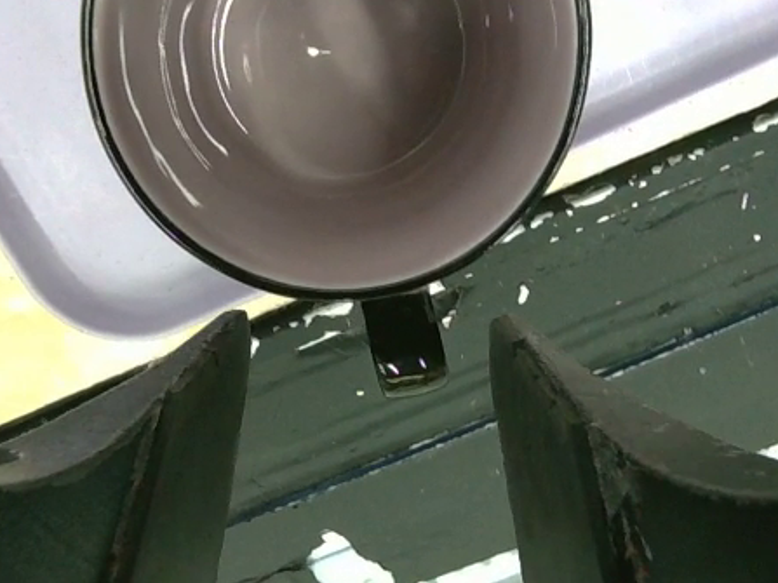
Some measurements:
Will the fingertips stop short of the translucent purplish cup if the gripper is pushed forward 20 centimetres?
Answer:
no
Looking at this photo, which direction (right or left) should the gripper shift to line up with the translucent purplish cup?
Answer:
left
